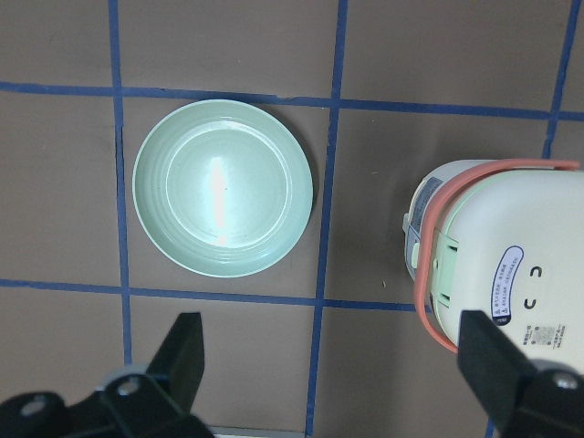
Judging by eye, point (399,47) is 462 millimetres from the camera.
The z-distance from the camera to point (541,184) is 309 millimetres.
Checking point (492,390) against point (359,46), the farther from the camera turns out to be point (359,46).
The depth of point (101,34) is 466 millimetres.
